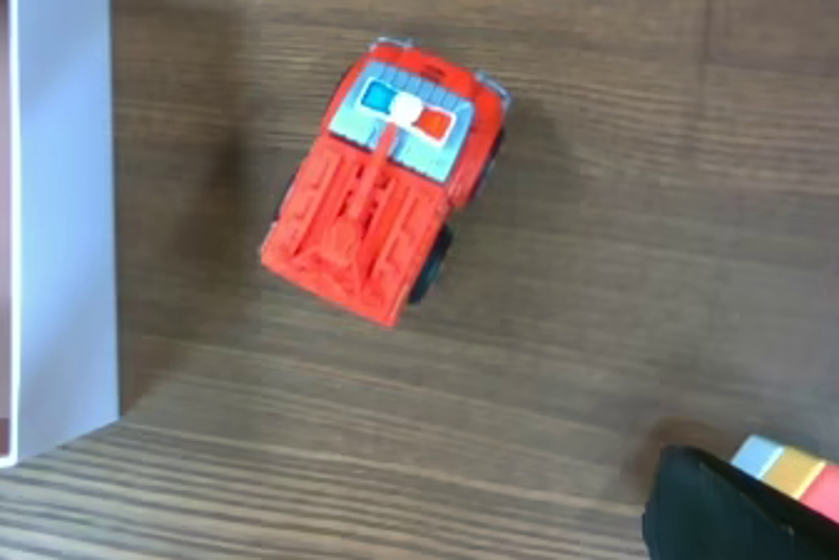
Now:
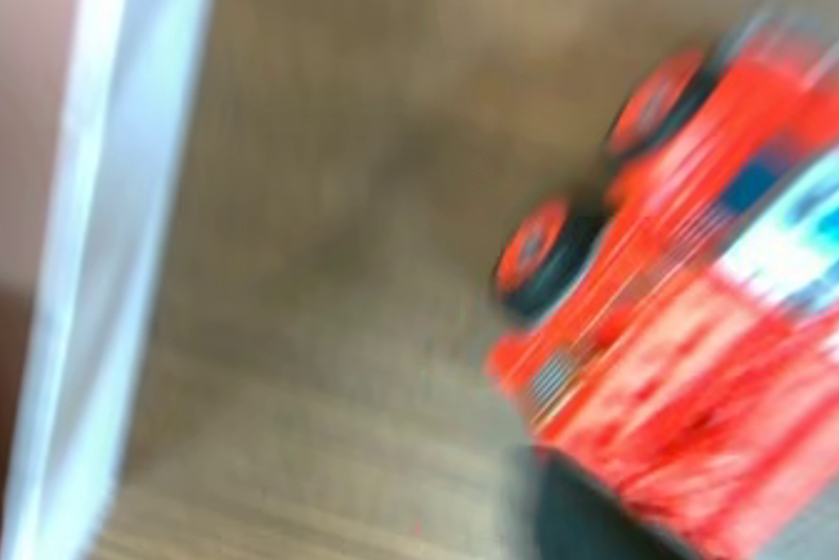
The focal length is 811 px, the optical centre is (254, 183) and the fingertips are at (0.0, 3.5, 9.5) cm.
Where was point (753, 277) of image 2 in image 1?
[347, 130]
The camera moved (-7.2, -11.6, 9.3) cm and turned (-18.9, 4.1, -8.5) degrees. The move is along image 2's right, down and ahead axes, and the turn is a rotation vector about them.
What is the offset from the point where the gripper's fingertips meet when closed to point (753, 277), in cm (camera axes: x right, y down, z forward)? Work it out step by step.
Same point in image 1: (347, 130)
Lens distortion: small
With the camera's turn undone = (347, 130) rotated by (18.9, -4.1, 8.5) degrees = (321, -141)
Parallax in x = 321 - 753 = -432 px
Pixels from centre = 321 - 254 = 67 px
Depth = (focal length · move right - pixels from centre · move ahead) / parallax = (811 · (-7.2) - 67 · 9.3) / (-432) = (-5839.2 - 623.1) / (-432) = -6462.3 / (-432) = 15.0 cm
Right of the camera = (x - centre x) · depth / focal length = (753 - 254) · 15.0 / 811 = 9.2 cm
Down from the camera = (y - centre y) · depth / focal length = (277 - 183) · 15.0 / 811 = 1.7 cm
From the fingertips = (right, down, depth) - fingertips = (9.2, 1.7, 15.0) - (0.0, 3.5, 9.5) = (9.2, -1.8, 5.5) cm
If I closed now, would that point be between the fingertips? no
